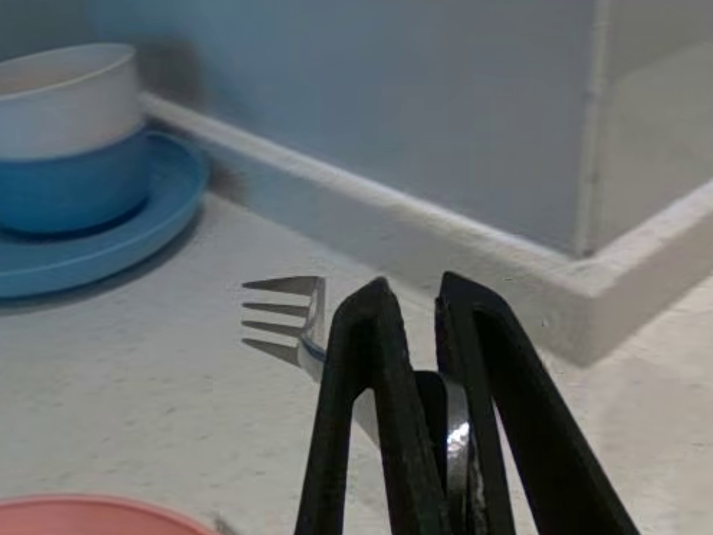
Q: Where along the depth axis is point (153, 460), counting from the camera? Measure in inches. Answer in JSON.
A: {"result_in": 16.1}
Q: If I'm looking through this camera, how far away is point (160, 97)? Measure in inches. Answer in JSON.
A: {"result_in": 28.2}
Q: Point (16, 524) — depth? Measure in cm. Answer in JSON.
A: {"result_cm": 35.6}
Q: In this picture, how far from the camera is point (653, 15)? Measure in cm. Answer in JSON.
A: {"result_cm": 42.9}
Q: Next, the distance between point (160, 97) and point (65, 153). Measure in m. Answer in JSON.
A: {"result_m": 0.176}
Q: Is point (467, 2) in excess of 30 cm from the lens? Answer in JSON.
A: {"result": true}
